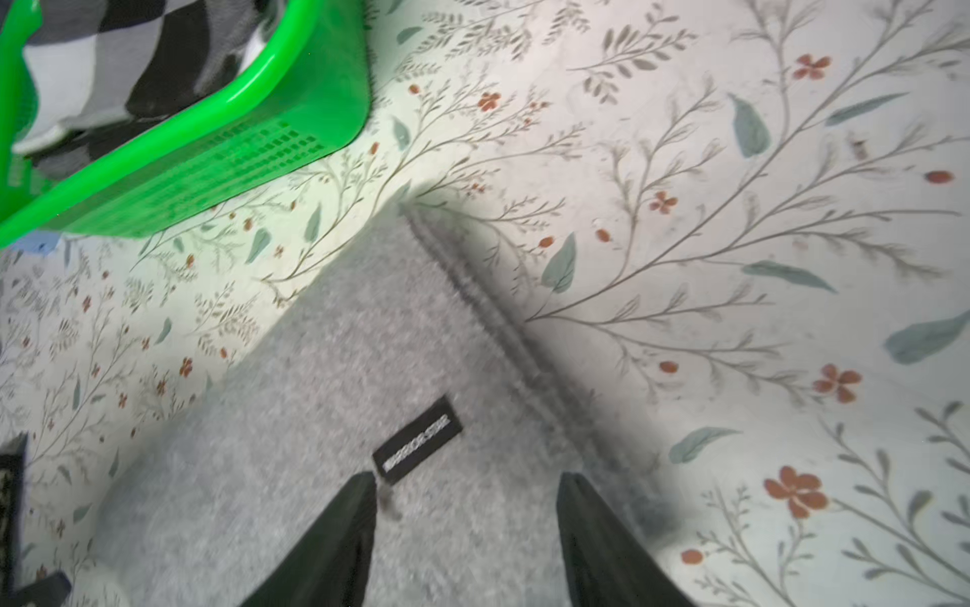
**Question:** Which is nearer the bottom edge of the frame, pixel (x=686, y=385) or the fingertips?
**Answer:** the fingertips

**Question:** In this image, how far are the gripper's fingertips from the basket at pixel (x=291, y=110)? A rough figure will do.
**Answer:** 23 cm

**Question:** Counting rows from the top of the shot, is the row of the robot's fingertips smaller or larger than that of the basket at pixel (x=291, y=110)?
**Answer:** larger

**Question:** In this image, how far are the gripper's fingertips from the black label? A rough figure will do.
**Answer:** 7 cm

